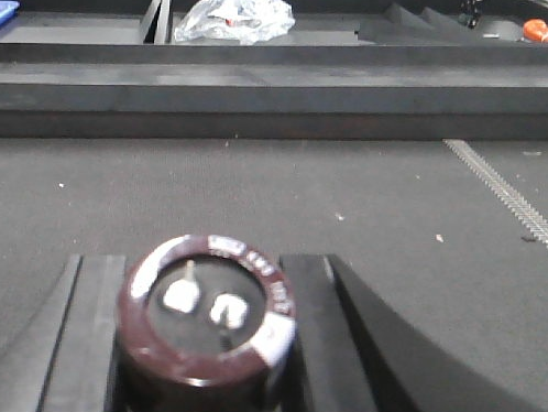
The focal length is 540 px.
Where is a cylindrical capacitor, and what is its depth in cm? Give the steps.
Location: (206, 306)
Endpoints: (118, 332), (294, 332)
Size in pixels = 294 - 118 = 176 px
Real size ≈ 2.9 cm
Depth = focal length · real size / size in pixels = 540 · 2.9 / 176 = 8.9 cm
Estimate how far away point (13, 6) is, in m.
1.392
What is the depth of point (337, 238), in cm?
56.7
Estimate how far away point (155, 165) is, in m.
0.683
